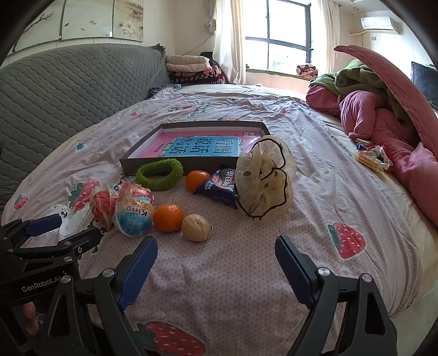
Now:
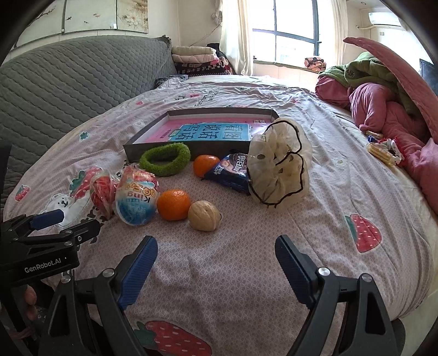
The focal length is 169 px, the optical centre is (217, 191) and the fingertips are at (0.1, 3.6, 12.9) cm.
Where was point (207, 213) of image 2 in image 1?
[198, 226]
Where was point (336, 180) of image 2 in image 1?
[321, 191]
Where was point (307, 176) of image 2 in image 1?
[291, 190]
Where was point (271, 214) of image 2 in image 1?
[256, 225]
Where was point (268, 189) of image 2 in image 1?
[254, 203]
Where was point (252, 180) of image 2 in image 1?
[239, 195]
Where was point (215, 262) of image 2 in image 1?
[206, 269]
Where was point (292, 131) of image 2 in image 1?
[277, 147]
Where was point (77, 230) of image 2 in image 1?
[77, 240]
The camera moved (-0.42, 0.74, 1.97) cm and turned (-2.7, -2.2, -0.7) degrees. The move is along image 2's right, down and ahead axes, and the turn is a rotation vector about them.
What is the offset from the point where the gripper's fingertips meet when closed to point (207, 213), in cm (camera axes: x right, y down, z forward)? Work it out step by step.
Match in image 1: (198, 226)
Lens distortion: small
Without the rotation = (198, 226) rotated by (2.7, 2.2, 0.7) degrees = (204, 217)
Disparity in y = 217 - 213 = 4 px, too small to triangulate
Depth by eye ≈ 16.8 cm
Right of the camera = (x - centre x) * depth / focal length = (207 - 217) * 16.8 / 169 = -1.0 cm
Down from the camera = (y - centre y) * depth / focal length = (213 - 191) * 16.8 / 169 = 2.2 cm
From the fingertips = (right, down, depth) - fingertips = (-1.0, 2.2, 16.8) - (0.1, 3.6, 12.9) = (-1.1, -1.4, 3.9) cm
If I closed now, would that point be between the fingertips? no
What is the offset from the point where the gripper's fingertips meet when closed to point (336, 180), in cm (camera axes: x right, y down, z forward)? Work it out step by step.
Match in image 1: (321, 191)
Lens distortion: too large to triangulate
Depth by eye ≈ 22.1 cm
Right of the camera ≈ 19.2 cm
Down from the camera ≈ -1.8 cm
From the fingertips = (right, down, depth) - fingertips = (19.2, -1.8, 22.1) - (0.1, 3.6, 12.9) = (19.1, -5.4, 9.2) cm
If I closed now, would that point be between the fingertips? no
